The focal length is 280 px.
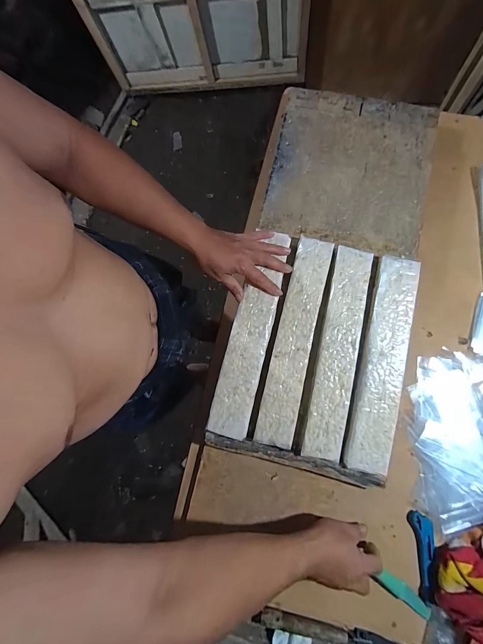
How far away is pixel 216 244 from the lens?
46.2 cm

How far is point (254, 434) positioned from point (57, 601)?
29.5cm

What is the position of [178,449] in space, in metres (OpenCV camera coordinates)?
(-0.275, 0.574, 1.321)

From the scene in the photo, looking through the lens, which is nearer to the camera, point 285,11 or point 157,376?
point 157,376

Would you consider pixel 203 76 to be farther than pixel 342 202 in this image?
Yes

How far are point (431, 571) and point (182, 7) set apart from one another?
6.825ft

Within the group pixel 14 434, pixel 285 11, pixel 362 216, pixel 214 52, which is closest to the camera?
pixel 14 434

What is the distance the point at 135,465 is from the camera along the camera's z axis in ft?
4.267

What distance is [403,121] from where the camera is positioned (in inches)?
21.74

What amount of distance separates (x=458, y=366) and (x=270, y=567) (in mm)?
464

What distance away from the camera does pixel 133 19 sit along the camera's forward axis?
131.4 cm

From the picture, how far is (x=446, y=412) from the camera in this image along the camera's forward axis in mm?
512

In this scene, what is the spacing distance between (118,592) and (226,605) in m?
0.119

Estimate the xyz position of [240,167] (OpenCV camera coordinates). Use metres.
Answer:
(0.002, -0.859, 1.532)

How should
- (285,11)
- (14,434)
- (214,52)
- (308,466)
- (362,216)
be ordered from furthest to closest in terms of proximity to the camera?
1. (214,52)
2. (285,11)
3. (362,216)
4. (308,466)
5. (14,434)

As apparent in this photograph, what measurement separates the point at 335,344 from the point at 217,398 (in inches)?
8.76

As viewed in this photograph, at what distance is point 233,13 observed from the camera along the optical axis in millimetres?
1258

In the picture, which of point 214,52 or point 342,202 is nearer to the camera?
point 342,202

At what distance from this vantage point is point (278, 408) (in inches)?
18.69

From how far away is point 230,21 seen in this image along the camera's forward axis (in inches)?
50.70

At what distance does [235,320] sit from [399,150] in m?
0.485

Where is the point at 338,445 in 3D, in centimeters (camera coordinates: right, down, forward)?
(16.4, 20.4, 46.8)

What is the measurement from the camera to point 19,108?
28.3 centimetres
